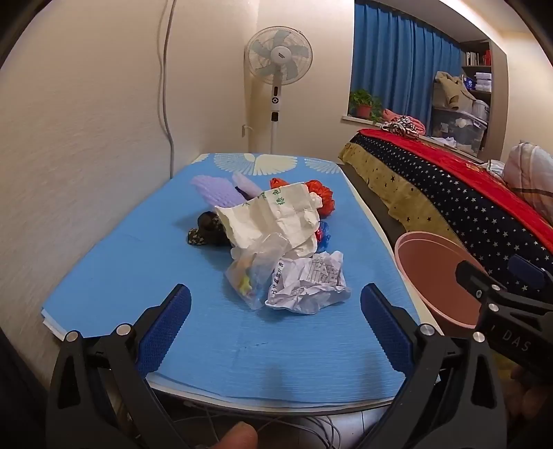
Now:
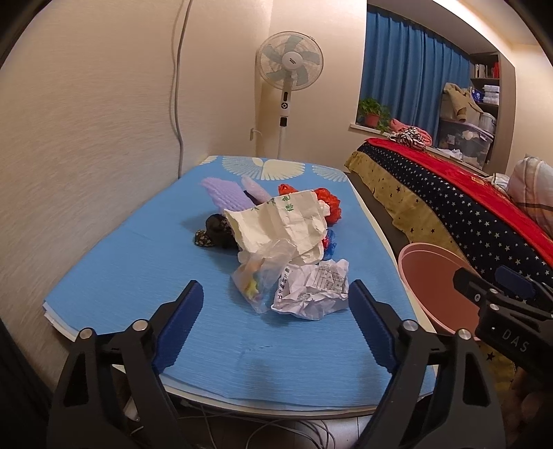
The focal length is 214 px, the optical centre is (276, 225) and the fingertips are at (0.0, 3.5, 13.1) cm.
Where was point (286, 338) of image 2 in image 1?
[282, 334]
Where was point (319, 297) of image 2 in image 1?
[314, 290]
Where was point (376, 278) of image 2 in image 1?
[373, 271]
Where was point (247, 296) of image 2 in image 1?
[240, 293]
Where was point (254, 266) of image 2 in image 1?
[246, 262]
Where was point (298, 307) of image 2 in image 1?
[293, 302]
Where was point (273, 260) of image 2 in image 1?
[264, 255]
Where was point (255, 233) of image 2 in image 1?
[246, 229]
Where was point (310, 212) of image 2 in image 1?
[301, 205]
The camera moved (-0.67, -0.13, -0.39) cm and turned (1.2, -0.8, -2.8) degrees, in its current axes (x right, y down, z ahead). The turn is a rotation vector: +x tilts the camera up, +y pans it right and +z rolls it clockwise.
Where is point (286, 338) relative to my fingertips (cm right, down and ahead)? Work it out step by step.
Match in image 1: (282, 334)
Lens distortion: too large to triangulate
Depth by eye ≈ 18.6 cm
Right of the camera ≈ 1.0 cm
Down from the camera ≈ 11.0 cm
From the fingertips = (right, down, depth) - fingertips = (1.0, 11.0, 18.6) - (0.0, 3.5, 13.1) = (1.0, 7.5, 5.5) cm
Between the fingers? no
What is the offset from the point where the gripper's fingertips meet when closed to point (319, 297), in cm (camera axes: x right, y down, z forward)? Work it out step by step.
Match in image 1: (314, 290)
Lens distortion: small
Corrected for the turn = (314, 290) rotated by (-1.2, 0.8, 2.8) degrees = (314, 297)
Disparity in x = 314 - 319 = -5 px, too small to triangulate
Depth by eye ≈ 20.2 cm
Right of the camera ≈ 4.3 cm
Down from the camera ≈ 7.2 cm
From the fingertips = (right, down, depth) - fingertips = (4.3, 7.2, 20.2) - (0.0, 3.5, 13.1) = (4.3, 3.7, 7.1) cm
Between the fingers? no
